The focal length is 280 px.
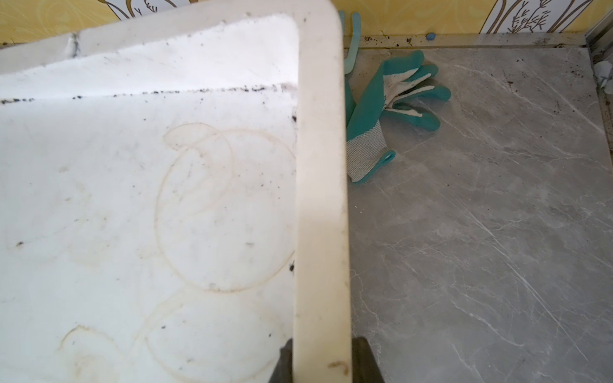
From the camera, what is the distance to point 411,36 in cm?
41.7

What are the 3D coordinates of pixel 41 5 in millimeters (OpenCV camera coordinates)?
(-397, -260, 442)

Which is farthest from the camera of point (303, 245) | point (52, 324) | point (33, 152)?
point (33, 152)

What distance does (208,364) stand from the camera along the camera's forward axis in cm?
10.9

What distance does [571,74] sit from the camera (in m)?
0.373

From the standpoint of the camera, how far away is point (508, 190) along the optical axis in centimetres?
34.4

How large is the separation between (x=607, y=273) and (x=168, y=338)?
1.484ft

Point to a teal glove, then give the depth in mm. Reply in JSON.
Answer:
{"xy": [395, 95], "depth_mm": 370}

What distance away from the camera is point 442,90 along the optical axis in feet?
1.202

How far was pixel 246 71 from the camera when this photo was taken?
134 millimetres

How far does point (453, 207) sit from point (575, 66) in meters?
0.268

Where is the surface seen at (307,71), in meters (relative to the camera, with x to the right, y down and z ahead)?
(0.001, -0.041, 0.103)

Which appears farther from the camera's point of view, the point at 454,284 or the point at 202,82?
the point at 454,284

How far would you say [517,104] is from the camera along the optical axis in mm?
371

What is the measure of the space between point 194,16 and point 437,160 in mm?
327

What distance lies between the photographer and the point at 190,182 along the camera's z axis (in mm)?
132

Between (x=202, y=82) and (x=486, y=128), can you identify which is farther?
(x=486, y=128)

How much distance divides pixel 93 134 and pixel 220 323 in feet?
0.394
